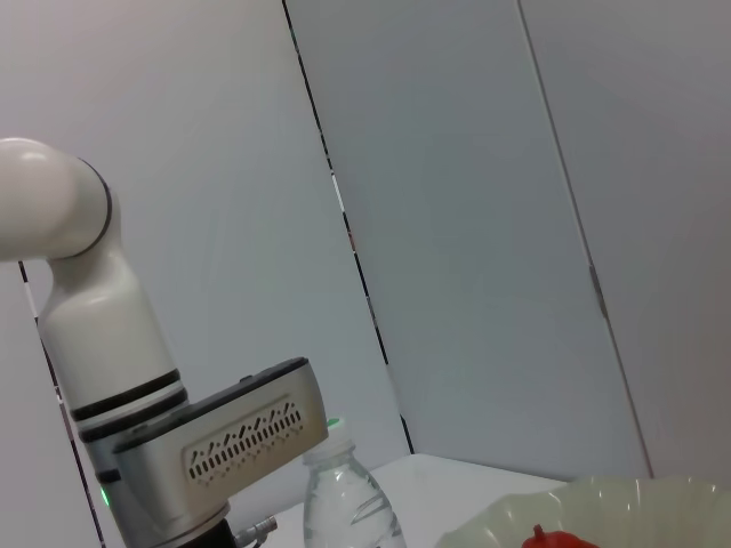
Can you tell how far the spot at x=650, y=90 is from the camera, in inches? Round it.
21
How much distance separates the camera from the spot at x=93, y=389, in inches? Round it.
12
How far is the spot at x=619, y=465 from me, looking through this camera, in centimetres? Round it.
65
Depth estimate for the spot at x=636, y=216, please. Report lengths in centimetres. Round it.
56
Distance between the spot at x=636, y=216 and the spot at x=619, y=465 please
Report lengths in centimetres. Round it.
24
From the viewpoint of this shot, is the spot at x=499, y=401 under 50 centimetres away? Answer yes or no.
no
